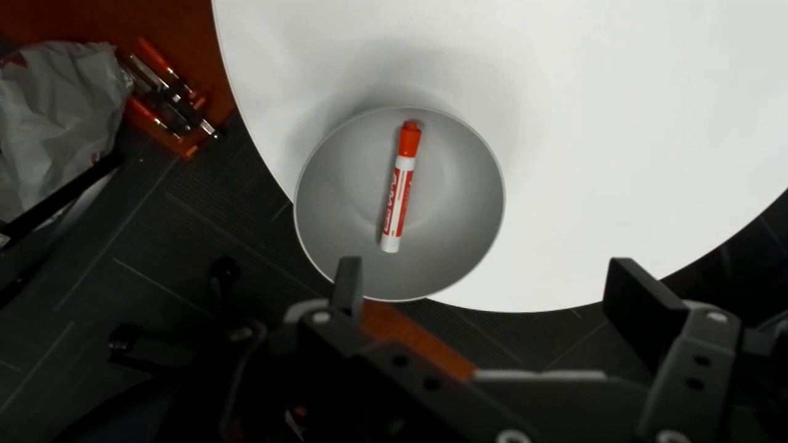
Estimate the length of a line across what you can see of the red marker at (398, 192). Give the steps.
Physical size ≈ 12.3 cm
Endpoints: (388, 251), (412, 122)
Size in pixels = √((412 - 388)² + (251 - 122)²) = 131 px
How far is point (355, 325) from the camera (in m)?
0.11
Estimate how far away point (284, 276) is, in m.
1.28
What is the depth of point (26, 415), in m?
1.40
